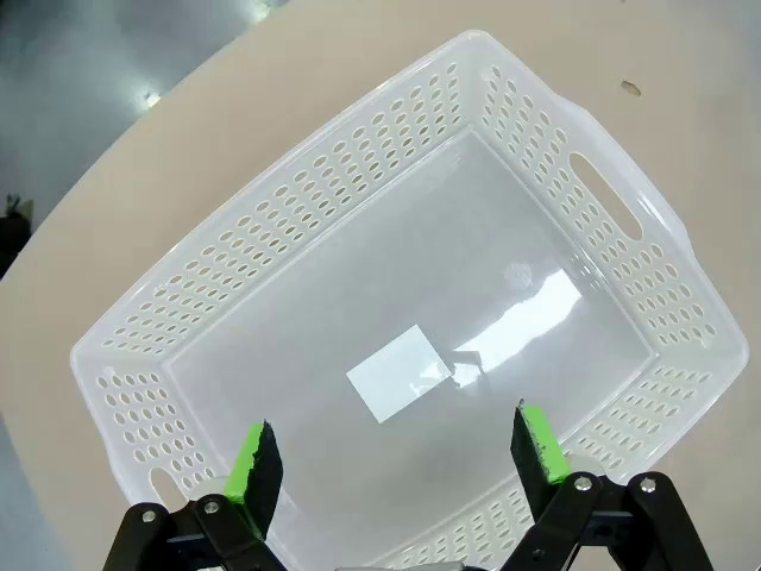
- In the real world, how wide is the plain white sticker in cm? Leave out the unit.
= 3.5
- For this image, determine the depth of the white basket. I need it in cm. Leave out the unit.
= 26.1
- how long is the plain white sticker actually, not in the image
I need it in cm. Leave out the unit.
= 5.0
- How much distance separates the camera from the plain white sticker in cm? Leave out the unit.
= 24.2
